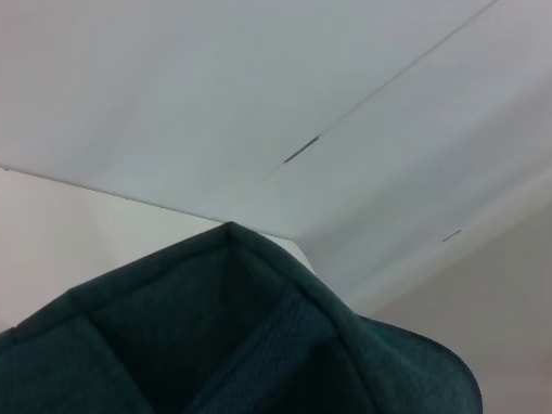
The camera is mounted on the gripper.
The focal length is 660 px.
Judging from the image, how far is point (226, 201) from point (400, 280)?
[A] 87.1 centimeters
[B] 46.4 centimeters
[A]

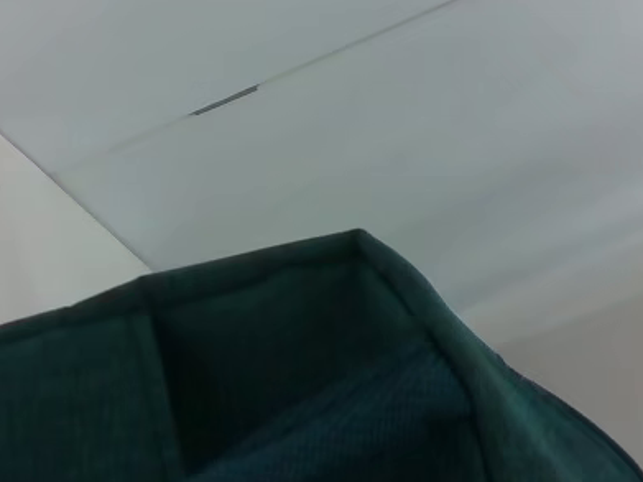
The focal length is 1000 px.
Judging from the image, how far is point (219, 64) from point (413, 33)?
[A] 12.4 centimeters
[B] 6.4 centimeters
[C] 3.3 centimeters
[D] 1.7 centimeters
[A]

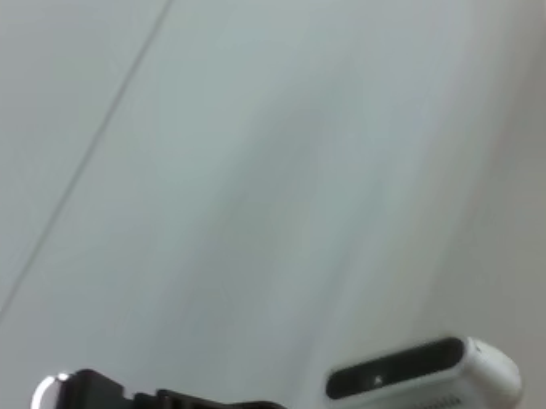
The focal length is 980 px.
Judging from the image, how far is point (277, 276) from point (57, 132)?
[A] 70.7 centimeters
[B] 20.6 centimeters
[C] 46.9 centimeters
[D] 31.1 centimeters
[C]

